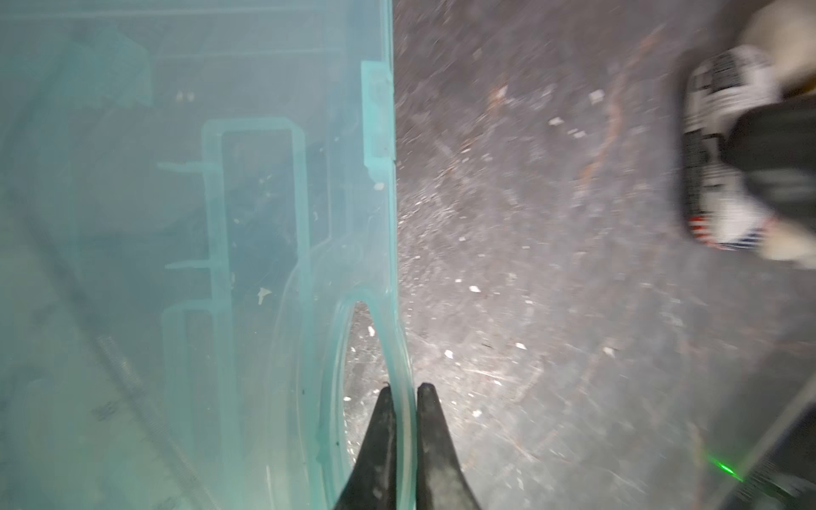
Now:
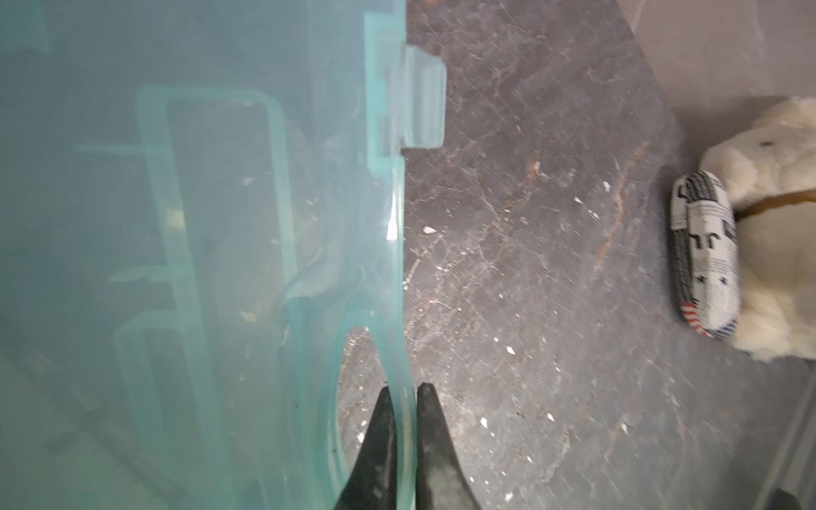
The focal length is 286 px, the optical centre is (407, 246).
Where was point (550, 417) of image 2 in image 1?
[520, 346]
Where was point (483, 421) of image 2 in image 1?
[448, 353]
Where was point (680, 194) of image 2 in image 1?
[695, 87]
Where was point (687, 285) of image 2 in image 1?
[697, 197]
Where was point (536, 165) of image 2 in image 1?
[501, 91]
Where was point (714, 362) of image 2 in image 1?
[740, 277]
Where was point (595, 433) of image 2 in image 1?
[572, 358]
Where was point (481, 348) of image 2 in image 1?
[443, 290]
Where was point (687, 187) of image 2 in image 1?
[708, 75]
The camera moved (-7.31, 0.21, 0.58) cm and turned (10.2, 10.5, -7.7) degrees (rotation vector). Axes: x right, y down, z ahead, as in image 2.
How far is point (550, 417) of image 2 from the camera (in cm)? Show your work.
Same point in image 1: (520, 346)
Lens distortion: small, but non-square pixels can throw off triangulation
Estimated depth: about 21.6 cm
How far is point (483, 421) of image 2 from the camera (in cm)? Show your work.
Same point in image 1: (448, 353)
Lens distortion: small, but non-square pixels can throw off triangulation
Estimated depth: about 19.7 cm
